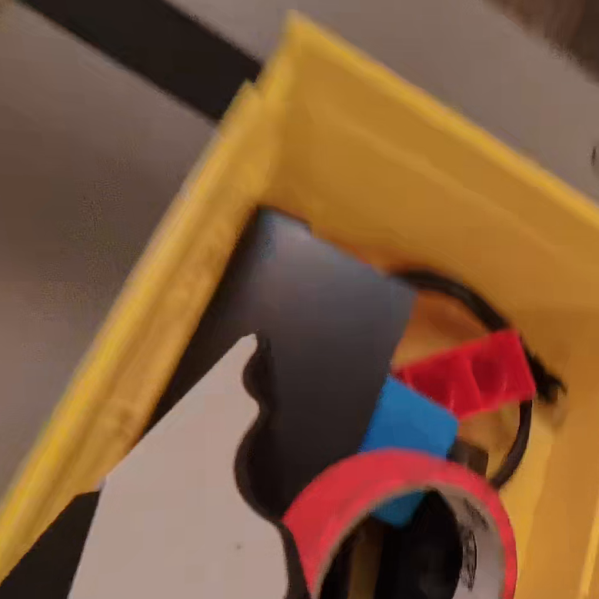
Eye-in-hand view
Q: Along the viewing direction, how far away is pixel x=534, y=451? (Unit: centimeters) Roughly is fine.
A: 31 centimeters
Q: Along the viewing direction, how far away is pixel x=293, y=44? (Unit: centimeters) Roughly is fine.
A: 24 centimeters
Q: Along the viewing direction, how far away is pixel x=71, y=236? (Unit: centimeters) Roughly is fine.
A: 30 centimeters
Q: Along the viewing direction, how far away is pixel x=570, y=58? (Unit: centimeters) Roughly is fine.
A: 145 centimeters
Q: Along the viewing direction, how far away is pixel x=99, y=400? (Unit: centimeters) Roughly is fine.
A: 19 centimeters
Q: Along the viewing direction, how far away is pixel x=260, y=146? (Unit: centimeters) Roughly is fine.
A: 25 centimeters
